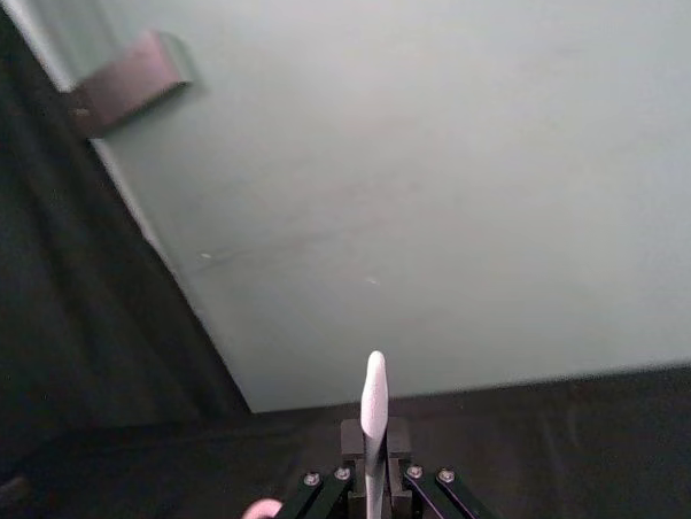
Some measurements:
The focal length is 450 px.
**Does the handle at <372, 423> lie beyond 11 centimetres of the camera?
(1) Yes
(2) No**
(1)

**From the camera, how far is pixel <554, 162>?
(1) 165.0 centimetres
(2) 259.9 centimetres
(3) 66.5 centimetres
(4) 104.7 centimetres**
(3)

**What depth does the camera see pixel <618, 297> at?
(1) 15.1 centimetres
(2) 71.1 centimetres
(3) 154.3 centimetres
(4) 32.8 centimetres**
(2)

